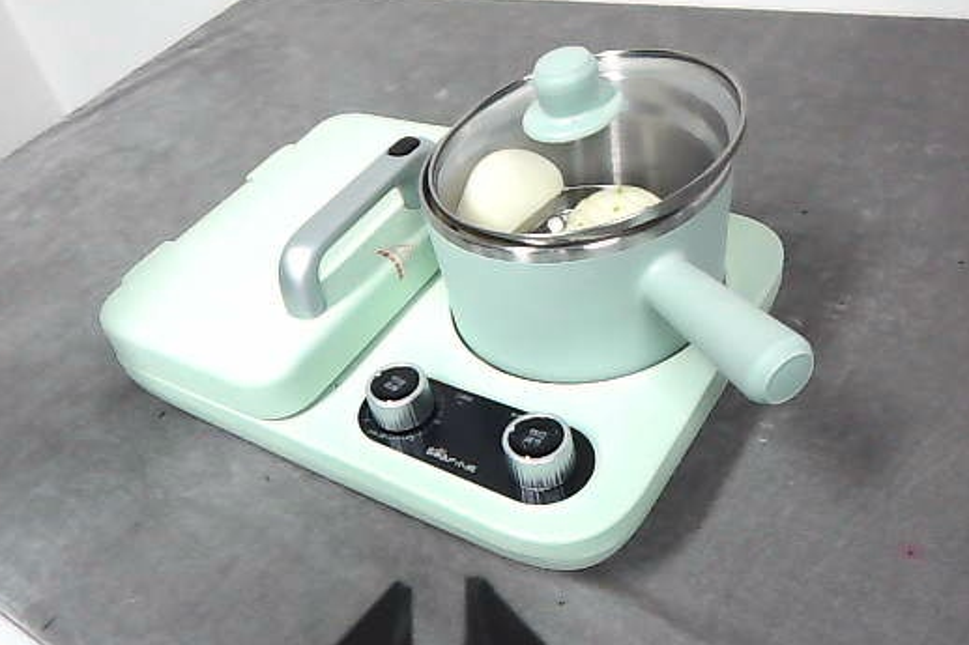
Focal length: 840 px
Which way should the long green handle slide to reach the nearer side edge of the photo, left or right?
right
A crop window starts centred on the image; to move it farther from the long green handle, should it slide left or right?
left
